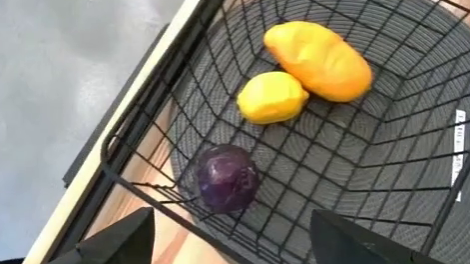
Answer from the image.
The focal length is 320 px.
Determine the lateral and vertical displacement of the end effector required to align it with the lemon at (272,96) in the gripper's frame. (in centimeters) 5.0 cm to the right / 1.4 cm up
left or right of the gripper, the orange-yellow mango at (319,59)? right
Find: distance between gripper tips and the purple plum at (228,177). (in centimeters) 17.8 cm
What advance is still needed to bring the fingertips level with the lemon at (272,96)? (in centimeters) 22.1 cm
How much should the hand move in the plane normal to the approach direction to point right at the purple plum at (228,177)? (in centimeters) 0.5 cm to the right / 5.0 cm down
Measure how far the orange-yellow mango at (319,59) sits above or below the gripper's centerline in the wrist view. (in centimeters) 4.8 cm up
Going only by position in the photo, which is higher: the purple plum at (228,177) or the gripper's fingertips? the purple plum at (228,177)
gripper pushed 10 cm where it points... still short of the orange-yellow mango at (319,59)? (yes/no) yes
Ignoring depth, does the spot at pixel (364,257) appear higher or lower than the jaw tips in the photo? lower
